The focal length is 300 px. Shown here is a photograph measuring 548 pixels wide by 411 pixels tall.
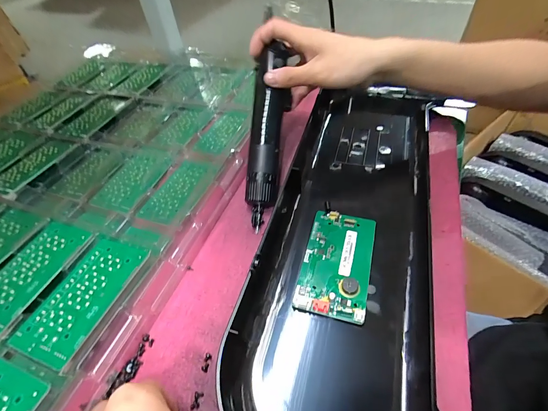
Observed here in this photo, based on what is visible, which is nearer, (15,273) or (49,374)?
(49,374)

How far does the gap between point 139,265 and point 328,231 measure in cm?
18.2

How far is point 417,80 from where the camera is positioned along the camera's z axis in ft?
1.08

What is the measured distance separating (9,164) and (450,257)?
53.8 cm

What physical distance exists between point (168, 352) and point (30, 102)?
49.8 centimetres

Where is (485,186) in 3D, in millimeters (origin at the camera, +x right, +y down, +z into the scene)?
(534, -48, 763)

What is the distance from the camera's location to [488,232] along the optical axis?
0.70 metres

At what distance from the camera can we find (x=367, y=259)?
0.28 m

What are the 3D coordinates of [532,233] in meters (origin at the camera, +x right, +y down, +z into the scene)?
(0.615, 0.066, 0.719)

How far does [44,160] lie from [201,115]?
215 mm

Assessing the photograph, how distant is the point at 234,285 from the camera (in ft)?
0.93

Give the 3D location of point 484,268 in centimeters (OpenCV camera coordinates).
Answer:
(40.7, 12.2, 58.3)

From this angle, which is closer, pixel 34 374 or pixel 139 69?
pixel 34 374

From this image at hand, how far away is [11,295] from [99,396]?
0.398 feet

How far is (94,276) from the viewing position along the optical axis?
0.887ft

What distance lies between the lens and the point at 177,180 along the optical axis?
14.47 inches

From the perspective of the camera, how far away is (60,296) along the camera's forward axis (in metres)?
0.26

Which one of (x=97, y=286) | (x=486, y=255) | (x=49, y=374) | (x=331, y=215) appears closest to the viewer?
(x=49, y=374)

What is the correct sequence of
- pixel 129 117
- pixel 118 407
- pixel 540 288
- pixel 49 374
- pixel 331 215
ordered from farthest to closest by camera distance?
pixel 540 288
pixel 129 117
pixel 331 215
pixel 49 374
pixel 118 407

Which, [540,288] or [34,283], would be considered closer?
[34,283]

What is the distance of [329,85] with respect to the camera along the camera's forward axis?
12.80 inches

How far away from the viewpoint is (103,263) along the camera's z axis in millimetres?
279

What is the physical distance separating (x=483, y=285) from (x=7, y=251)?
723mm
